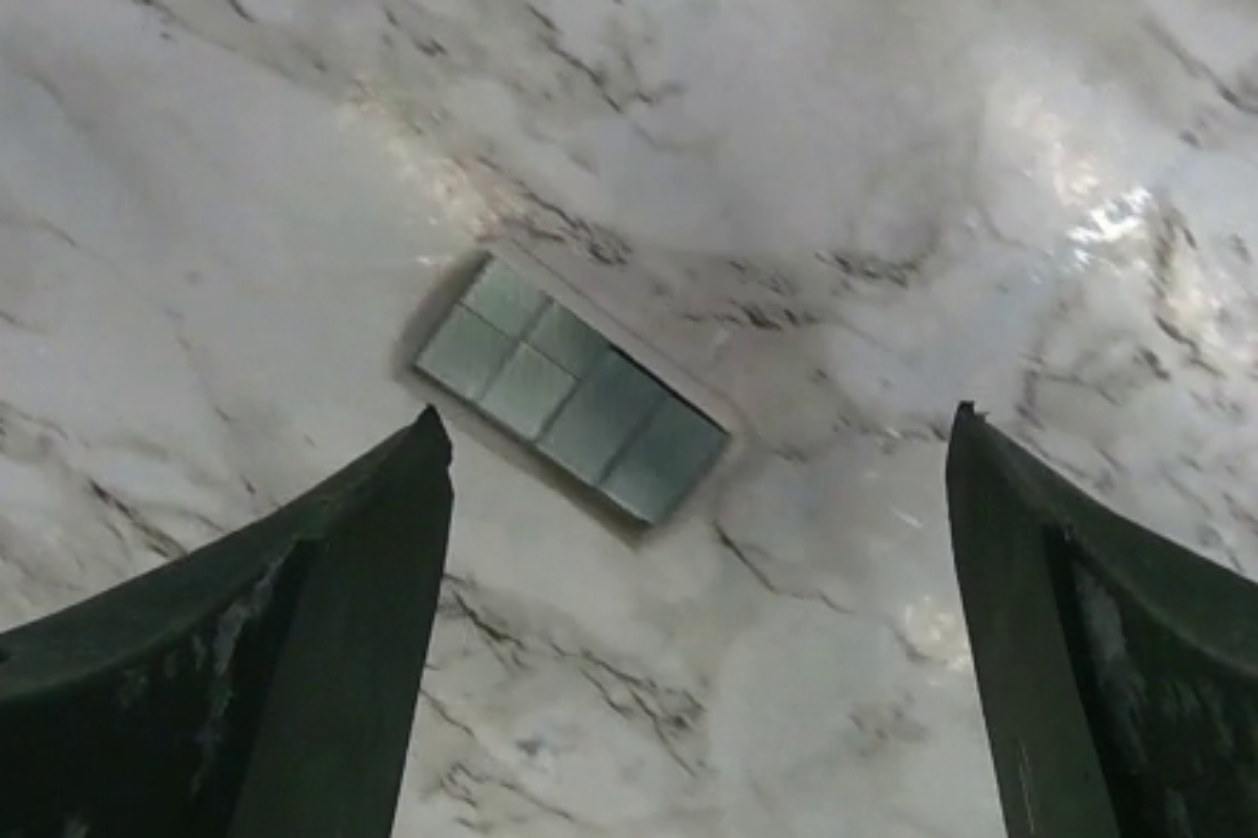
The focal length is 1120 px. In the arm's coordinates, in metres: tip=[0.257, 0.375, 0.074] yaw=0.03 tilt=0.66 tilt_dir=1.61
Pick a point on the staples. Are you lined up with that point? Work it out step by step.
Staples: pixel (572, 390)
Spot straight below the gripper: (712, 346)
Error right in the image: about -0.025 m
Error up in the image: about -0.006 m
Image right, in the arm's axes = (cos(yaw), sin(yaw)) = (cos(0.03), sin(0.03)) = (1.000, 0.030)
Image up, in the arm's axes = (-sin(yaw), cos(yaw)) = (-0.030, 1.000)
Move = error right * image right + error up * image up = -0.025 * (1.000, 0.030) + (-0.006) * (-0.030, 1.000) = (-0.025, -0.007) m
Goal = tip + move = (0.257, 0.375) + (-0.025, -0.007) = (0.232, 0.368) m
Distance to move = sqrt((-0.025)^2 + (-0.007)^2) = 0.026 m
Lined up (within 0.02 m)? 0.026 >= 0.02, so no
